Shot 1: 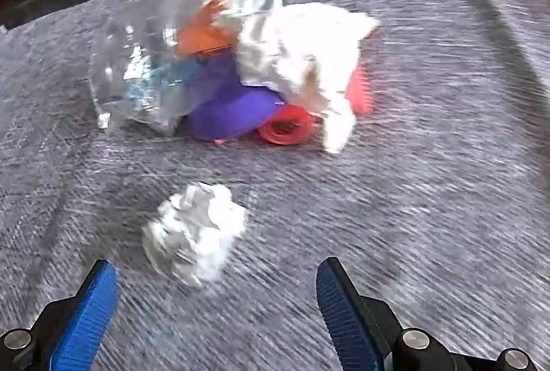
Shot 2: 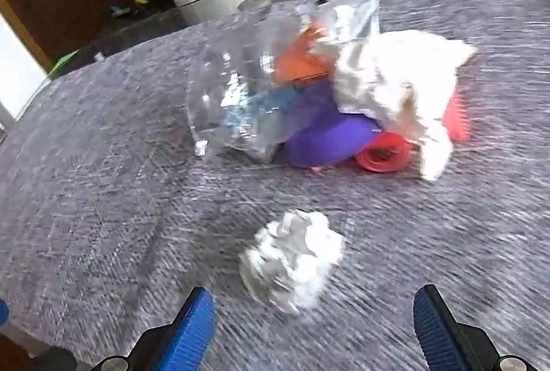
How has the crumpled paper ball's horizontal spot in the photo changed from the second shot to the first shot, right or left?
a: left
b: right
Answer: a
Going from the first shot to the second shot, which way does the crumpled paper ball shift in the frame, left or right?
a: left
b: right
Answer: b
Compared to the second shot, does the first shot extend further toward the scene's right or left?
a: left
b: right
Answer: b
